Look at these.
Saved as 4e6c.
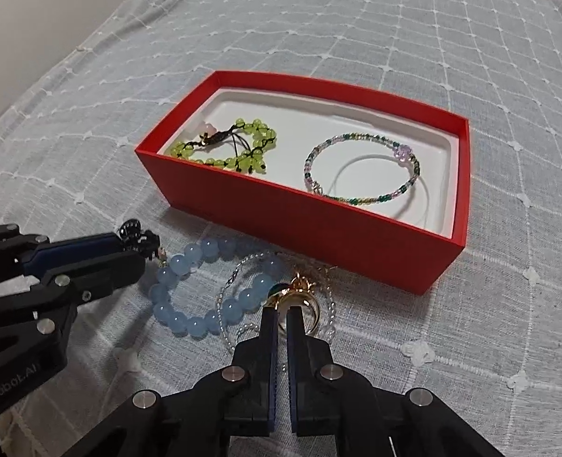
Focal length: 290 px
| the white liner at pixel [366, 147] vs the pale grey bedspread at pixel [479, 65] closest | the white liner |
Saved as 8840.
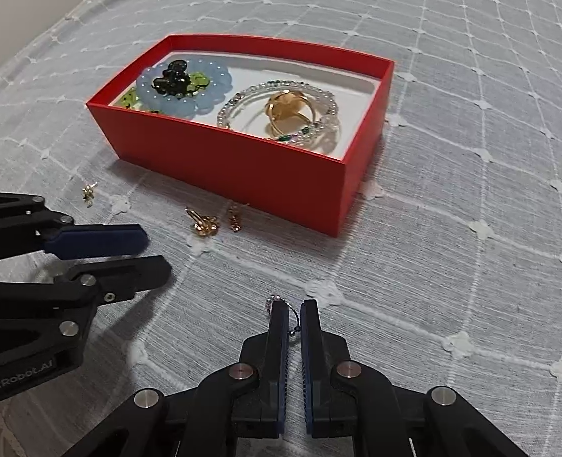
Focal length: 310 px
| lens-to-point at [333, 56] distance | 17.4 centimetres |
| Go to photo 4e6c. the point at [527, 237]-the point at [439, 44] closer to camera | the point at [527, 237] |
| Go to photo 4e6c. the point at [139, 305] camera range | 16.1 centimetres |
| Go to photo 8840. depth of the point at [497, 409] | 10.6 centimetres |
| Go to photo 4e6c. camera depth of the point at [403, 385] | 12.3 centimetres |
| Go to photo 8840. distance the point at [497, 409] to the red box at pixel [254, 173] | 17.7 centimetres |
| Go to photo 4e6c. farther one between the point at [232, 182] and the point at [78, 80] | the point at [78, 80] |
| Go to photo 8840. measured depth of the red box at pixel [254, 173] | 15.3 centimetres |
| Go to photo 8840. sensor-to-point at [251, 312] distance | 14.8 centimetres |
